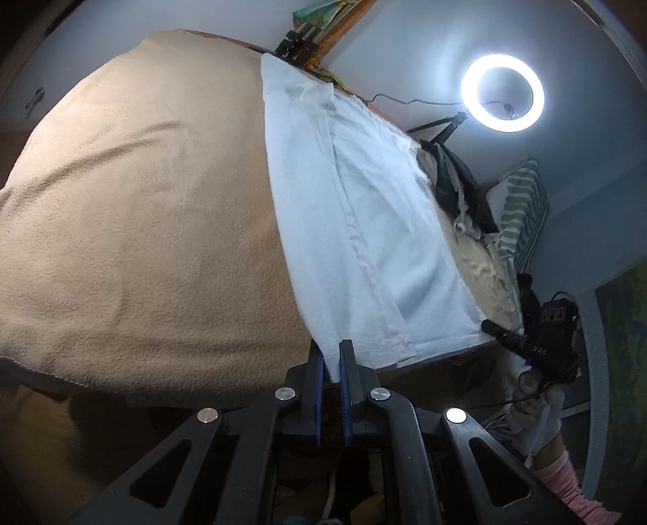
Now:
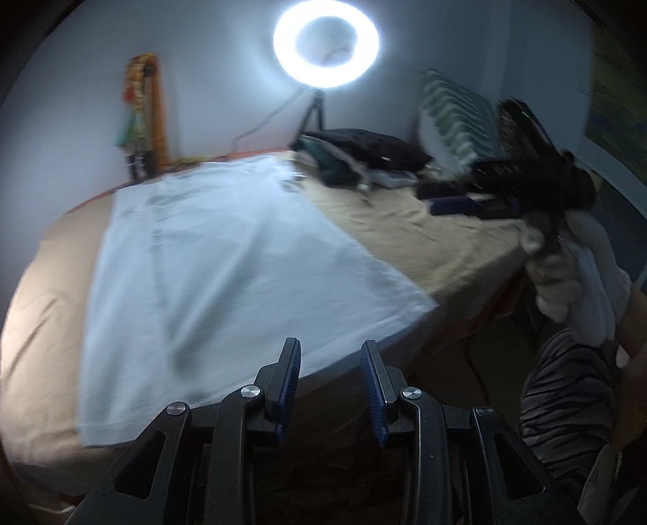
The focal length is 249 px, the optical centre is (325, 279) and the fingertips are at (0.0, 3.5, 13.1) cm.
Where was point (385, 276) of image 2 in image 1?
[474, 308]
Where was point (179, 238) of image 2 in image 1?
[352, 171]
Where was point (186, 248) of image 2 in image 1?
[358, 187]
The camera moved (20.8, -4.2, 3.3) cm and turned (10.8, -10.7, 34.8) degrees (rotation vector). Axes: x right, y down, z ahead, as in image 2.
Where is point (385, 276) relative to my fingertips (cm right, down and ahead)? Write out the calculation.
In image 1: (474, 308)
Lens distortion: too large to triangulate
Estimated depth ≈ 24.8 cm
Right of the camera = (x - centre x) · depth / focal length = (385 - 325) · 24.8 / 249 = 6.0 cm
Down from the camera = (y - centre y) · depth / focal length = (276 - 279) · 24.8 / 249 = -0.3 cm
From the fingertips = (right, down, depth) - fingertips = (6.0, -0.3, 24.8) - (0.0, 3.5, 13.1) = (6.0, -3.8, 11.7) cm
If I closed now, would that point be between the fingertips? no
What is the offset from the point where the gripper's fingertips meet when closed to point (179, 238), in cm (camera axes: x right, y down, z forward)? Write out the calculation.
In image 1: (352, 171)
Lens distortion: too large to triangulate
Estimated depth ≈ 27.6 cm
Right of the camera ≈ -18.8 cm
Down from the camera ≈ -5.2 cm
From the fingertips = (right, down, depth) - fingertips = (-18.8, -5.2, 27.6) - (0.0, 3.5, 13.1) = (-18.8, -8.7, 14.5) cm
If I closed now, would that point be between the fingertips? no
